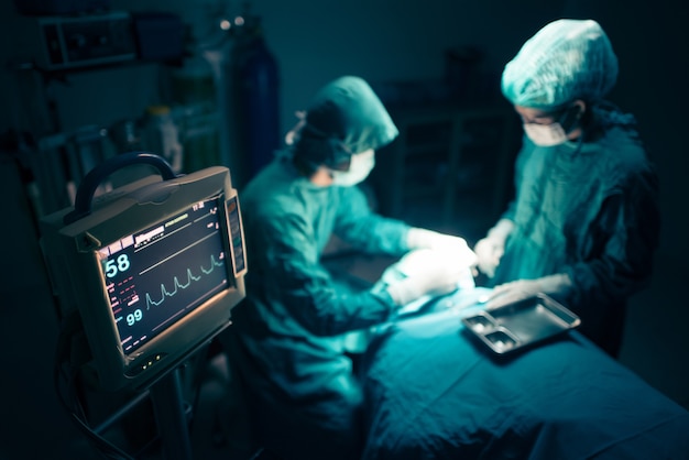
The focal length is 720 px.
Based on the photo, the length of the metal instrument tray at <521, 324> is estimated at 24 centimeters.
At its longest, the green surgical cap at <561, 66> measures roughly 27 centimeters.
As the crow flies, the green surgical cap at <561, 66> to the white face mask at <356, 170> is 55 centimeters.
